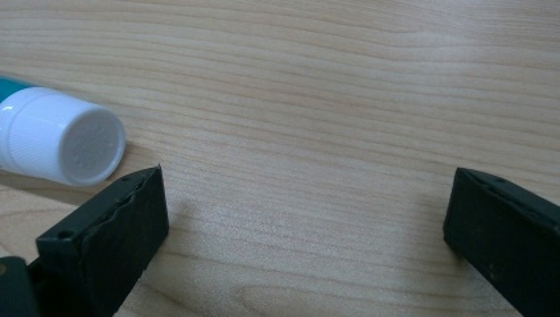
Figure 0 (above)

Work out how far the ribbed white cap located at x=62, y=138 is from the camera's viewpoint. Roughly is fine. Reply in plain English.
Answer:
3 inches or so.
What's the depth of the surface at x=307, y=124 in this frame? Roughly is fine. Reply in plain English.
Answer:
Estimated at 5 inches.
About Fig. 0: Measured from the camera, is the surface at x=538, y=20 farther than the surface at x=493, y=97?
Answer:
yes
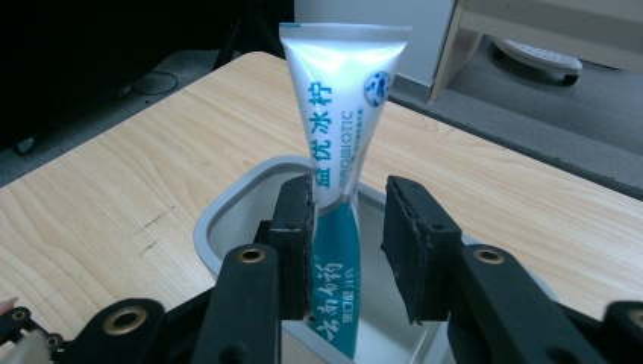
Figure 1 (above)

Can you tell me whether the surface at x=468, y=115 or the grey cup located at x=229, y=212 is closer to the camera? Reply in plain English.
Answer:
The grey cup located at x=229, y=212, by the look of it.
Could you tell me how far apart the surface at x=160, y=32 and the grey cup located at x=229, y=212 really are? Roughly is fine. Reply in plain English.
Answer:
That's roughly 57 inches.
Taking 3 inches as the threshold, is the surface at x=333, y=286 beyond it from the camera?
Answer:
yes
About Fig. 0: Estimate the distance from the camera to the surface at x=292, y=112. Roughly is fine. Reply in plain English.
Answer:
Roughly 5 inches.
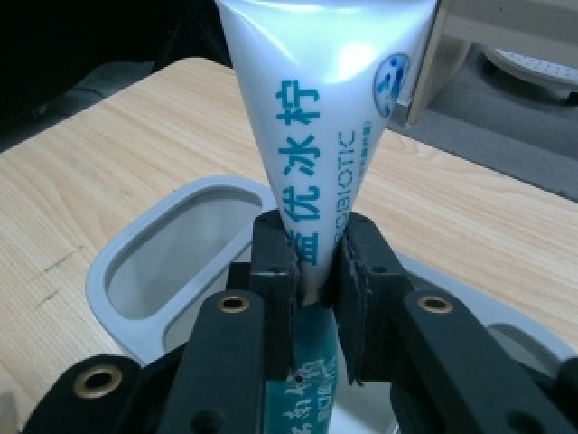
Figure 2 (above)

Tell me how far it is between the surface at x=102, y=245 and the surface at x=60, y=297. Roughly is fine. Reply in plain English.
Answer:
Roughly 2 inches in a straight line.
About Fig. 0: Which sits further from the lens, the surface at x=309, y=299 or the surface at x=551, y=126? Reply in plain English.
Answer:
The surface at x=551, y=126 is further away.
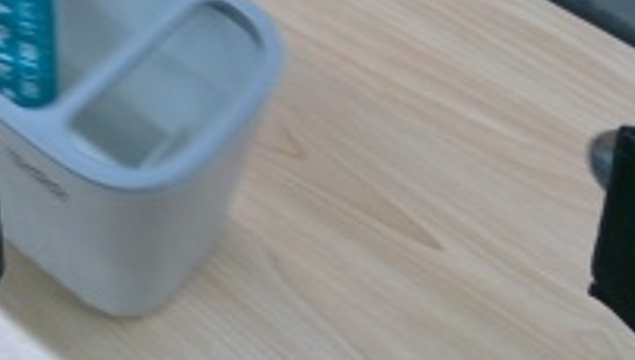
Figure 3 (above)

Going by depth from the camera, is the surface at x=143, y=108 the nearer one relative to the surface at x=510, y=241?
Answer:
yes
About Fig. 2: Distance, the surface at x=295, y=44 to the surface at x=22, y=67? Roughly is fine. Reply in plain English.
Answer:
My estimate is 58 inches.
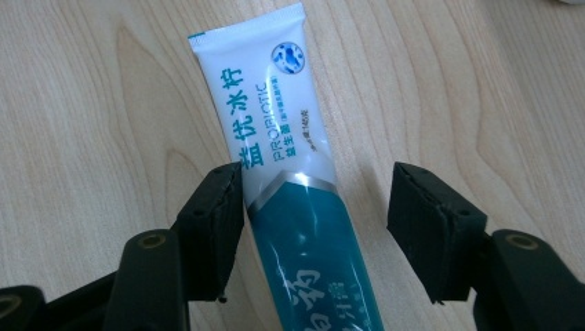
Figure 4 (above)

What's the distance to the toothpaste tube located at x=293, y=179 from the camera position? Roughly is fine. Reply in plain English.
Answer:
I'd say 4 inches.
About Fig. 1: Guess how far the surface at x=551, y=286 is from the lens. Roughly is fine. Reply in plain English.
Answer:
I'd say 10 inches.
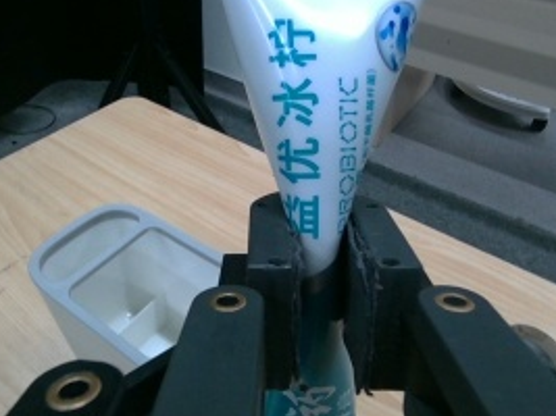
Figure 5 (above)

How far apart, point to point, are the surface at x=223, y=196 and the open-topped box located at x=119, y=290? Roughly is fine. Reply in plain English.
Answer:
Straight line: 8 inches.
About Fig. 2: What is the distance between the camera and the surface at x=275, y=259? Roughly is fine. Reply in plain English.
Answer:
About 3 inches from the camera.
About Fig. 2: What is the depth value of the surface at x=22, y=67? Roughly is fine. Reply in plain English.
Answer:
Its depth is about 47 inches.
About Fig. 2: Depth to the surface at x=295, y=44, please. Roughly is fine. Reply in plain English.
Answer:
I'd say 3 inches.
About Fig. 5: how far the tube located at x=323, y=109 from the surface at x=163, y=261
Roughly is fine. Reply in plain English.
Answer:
That's roughly 10 inches.
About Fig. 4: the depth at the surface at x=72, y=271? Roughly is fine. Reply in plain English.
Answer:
Roughly 5 inches from the viewpoint.
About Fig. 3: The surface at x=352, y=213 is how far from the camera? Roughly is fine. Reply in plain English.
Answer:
Somewhere near 12 inches.
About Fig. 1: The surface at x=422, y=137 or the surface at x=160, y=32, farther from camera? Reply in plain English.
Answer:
The surface at x=160, y=32 is further.
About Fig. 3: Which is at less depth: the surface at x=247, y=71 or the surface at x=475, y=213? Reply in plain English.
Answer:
That's the surface at x=247, y=71.
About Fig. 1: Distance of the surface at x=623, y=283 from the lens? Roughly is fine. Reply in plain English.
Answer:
Around 10 inches.
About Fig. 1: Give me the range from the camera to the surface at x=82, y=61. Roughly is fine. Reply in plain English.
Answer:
46 inches, roughly.
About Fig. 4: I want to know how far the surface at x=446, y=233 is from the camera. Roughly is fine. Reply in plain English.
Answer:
That's 3 inches.
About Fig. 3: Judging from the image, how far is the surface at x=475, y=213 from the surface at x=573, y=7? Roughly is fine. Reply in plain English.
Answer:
roughly 46 inches
